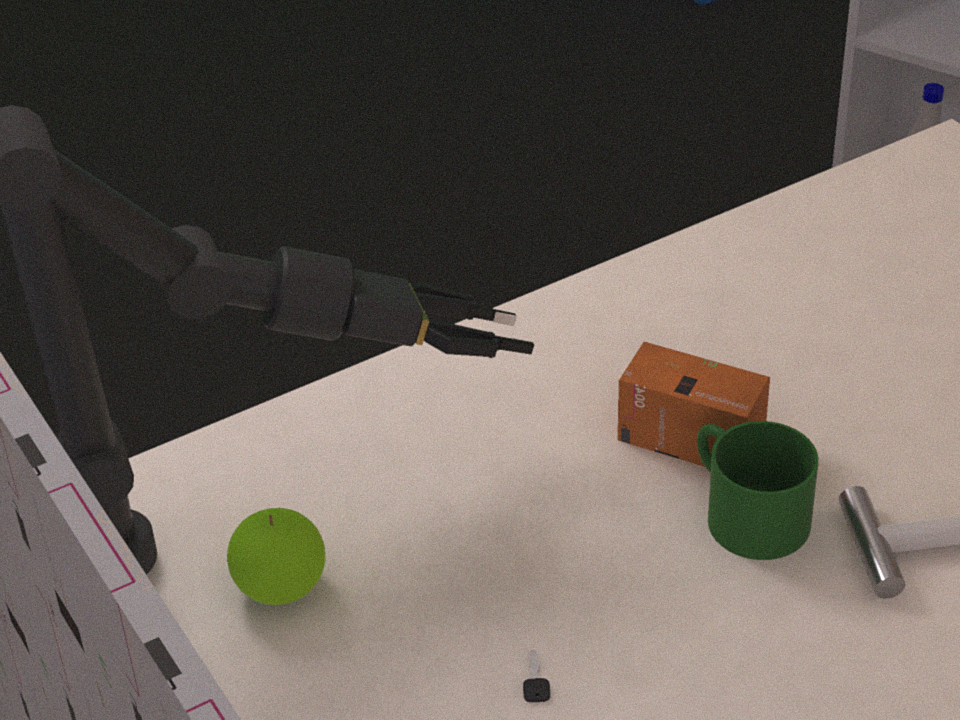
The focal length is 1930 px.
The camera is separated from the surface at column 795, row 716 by 1.54 m.
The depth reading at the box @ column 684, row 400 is 1.72 m.
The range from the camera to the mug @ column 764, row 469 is 1.72 m.
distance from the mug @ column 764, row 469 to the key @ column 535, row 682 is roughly 0.31 m
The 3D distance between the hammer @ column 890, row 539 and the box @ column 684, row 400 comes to 0.22 m.
